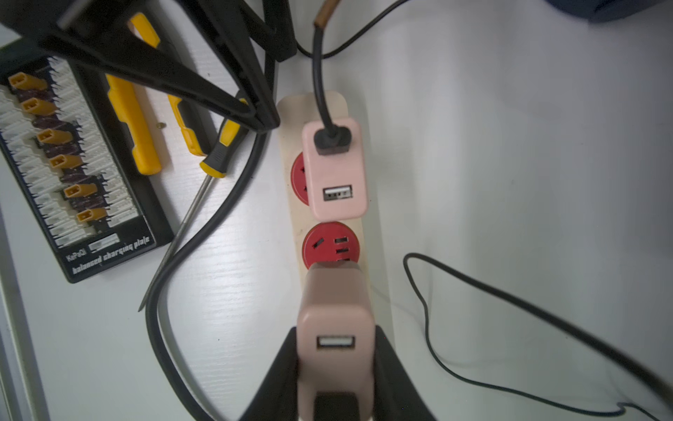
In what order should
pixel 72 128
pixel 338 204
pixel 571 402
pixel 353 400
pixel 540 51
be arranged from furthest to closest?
1. pixel 571 402
2. pixel 540 51
3. pixel 72 128
4. pixel 338 204
5. pixel 353 400

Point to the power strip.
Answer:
(291, 109)

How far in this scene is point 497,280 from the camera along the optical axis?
19.3 centimetres

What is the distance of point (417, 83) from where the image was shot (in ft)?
0.570

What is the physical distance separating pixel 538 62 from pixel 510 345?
8.35 inches

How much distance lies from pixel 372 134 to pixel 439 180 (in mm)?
62

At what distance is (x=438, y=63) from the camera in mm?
173

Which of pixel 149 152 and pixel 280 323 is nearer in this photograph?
pixel 149 152

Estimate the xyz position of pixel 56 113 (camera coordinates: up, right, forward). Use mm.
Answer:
(55, -176, 149)

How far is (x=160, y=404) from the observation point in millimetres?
188

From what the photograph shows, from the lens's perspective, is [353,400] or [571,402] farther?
[571,402]

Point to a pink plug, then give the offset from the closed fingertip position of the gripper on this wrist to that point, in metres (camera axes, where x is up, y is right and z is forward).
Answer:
[332, 298], offset (0.022, -0.001, -0.015)

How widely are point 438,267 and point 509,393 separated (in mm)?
127

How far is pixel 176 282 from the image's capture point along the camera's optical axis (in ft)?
0.590

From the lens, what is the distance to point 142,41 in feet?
0.289

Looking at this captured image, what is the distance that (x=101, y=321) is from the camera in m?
0.180

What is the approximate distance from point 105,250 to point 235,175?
0.316 ft

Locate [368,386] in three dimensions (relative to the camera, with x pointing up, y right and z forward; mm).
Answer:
(-55, 12, 77)

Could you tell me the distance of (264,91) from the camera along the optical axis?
10.9cm
